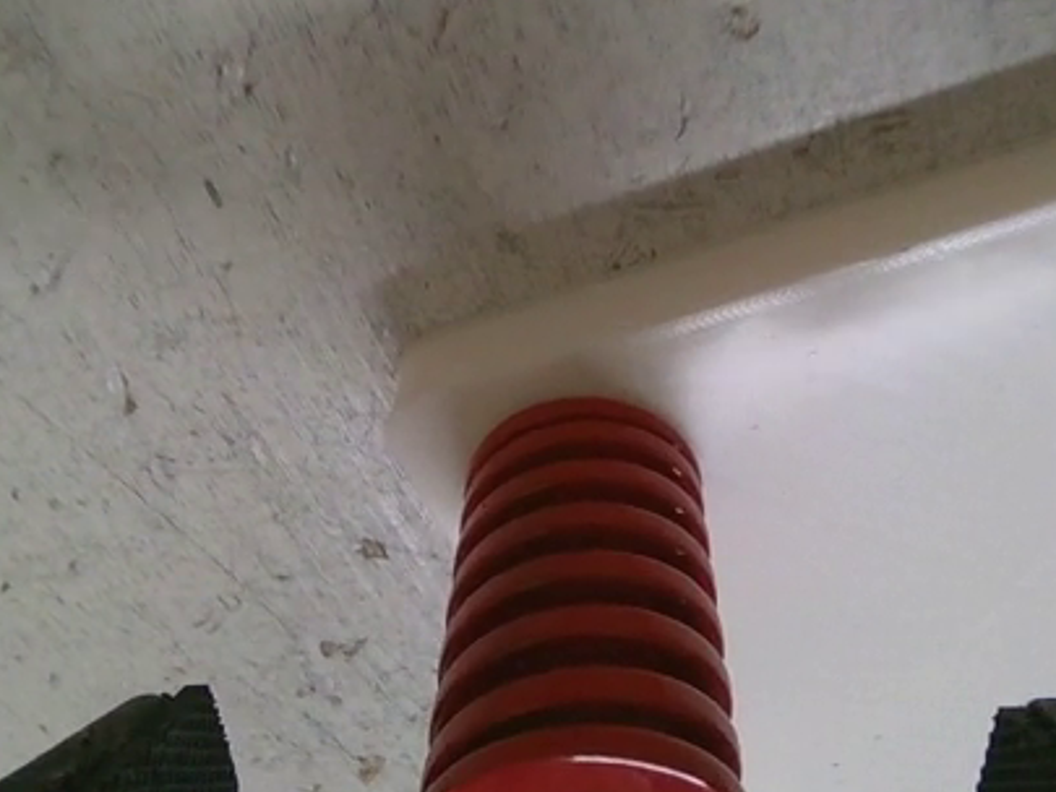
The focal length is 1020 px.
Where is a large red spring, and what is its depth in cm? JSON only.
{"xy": [582, 660], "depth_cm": 8.7}
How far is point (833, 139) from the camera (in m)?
0.120
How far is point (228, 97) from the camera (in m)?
0.114
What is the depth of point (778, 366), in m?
0.123
